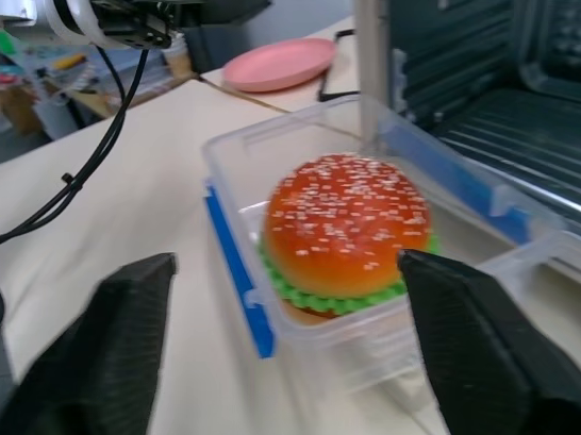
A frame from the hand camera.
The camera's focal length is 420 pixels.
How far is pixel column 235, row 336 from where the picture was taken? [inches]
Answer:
11.1
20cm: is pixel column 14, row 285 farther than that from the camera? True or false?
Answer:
True.
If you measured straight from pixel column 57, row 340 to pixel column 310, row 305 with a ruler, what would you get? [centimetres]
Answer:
15.6
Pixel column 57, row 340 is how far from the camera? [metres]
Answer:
0.063
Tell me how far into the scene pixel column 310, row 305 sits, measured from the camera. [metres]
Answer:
0.210
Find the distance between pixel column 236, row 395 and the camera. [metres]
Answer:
0.249
